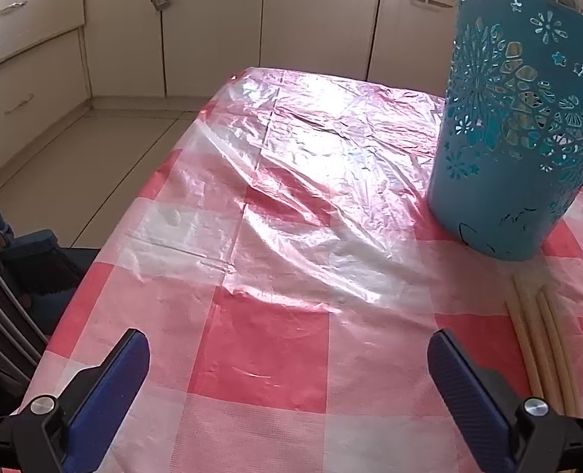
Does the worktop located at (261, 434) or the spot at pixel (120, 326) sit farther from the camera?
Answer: spot at pixel (120, 326)
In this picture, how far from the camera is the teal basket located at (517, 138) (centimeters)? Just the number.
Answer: 15.0
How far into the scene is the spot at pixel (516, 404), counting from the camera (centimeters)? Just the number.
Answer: 6.7
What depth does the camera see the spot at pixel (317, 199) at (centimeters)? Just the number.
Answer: 22.6
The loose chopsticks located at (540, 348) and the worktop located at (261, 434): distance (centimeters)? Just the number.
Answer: 14.8
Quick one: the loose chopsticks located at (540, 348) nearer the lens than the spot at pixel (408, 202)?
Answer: Yes
